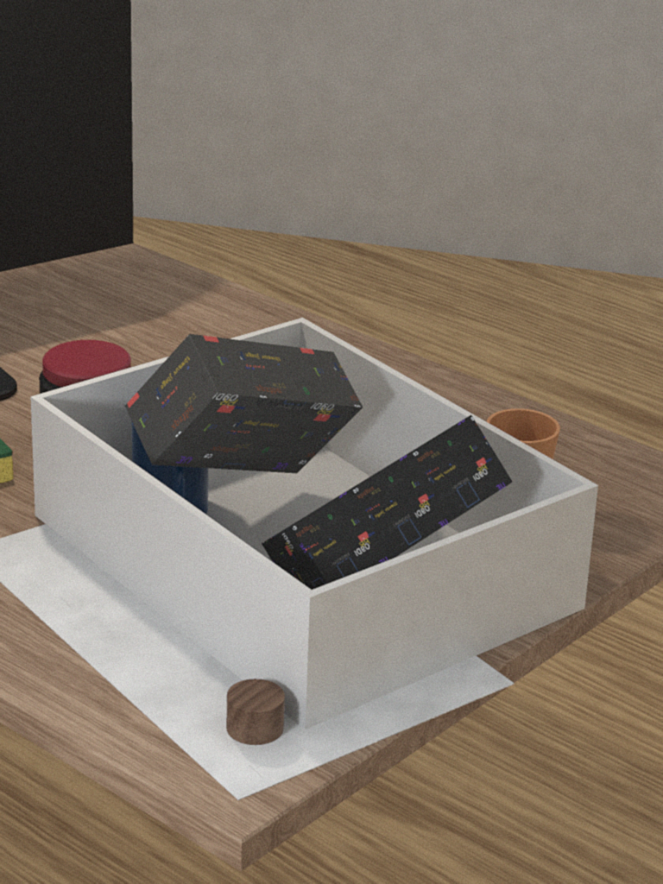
1. quick check: the cylinder located at [255, 711] or point [339, 490] closer to cam?
From the camera's viewpoint, the closer of the cylinder located at [255, 711] and point [339, 490] is the cylinder located at [255, 711].
2. Quick one: depth of the box located at [391, 508] in metres?
The distance from the camera to the box located at [391, 508] comes out to 1.64 meters.
3. does point [325, 213] sit further than 10 meters away from the lens
No
4. What's the distance from my viewpoint to point [312, 434] in metres?
In camera coordinates, point [312, 434] has a depth of 1.80 meters.
5. How much distance separates the camera from point [489, 510] in metres?
The depth at point [489, 510] is 1.80 meters.
6. depth of point [22, 411]
Measure in metres.
Point [22, 411] has a depth from the camera of 2.03 meters.
